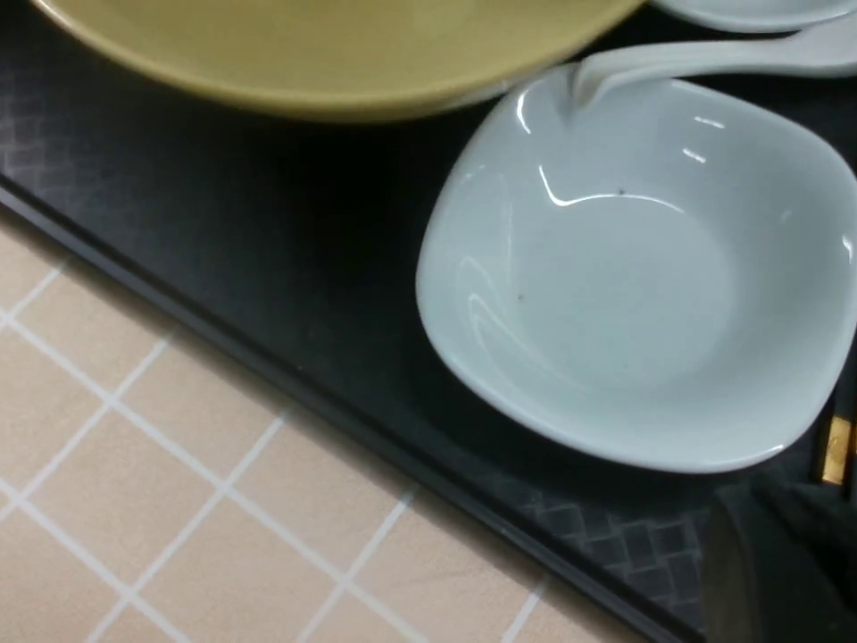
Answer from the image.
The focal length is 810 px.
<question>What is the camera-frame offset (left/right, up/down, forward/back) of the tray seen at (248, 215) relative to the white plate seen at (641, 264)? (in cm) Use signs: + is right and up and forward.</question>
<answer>-13.2, 1.8, 1.5</answer>
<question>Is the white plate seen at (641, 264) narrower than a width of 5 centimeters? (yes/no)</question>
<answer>No</answer>
